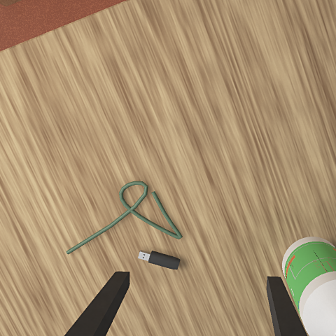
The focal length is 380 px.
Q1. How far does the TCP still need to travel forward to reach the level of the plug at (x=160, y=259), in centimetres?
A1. About 22.8 cm

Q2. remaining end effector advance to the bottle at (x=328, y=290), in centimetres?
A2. About 13.5 cm

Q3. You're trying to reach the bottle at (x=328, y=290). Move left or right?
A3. Right

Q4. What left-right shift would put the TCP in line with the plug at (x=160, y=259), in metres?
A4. Left: 0.060 m

